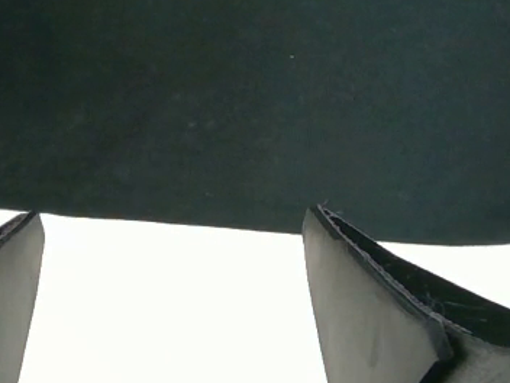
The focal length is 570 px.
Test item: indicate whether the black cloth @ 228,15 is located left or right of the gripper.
Right

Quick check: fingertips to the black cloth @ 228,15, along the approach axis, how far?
80 mm

